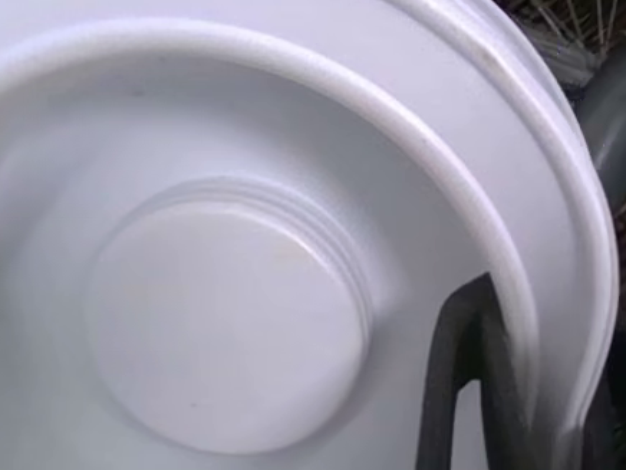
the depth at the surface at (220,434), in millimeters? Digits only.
176
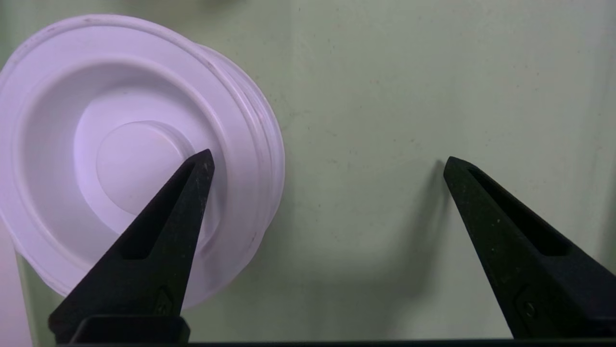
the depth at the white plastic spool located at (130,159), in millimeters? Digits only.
119
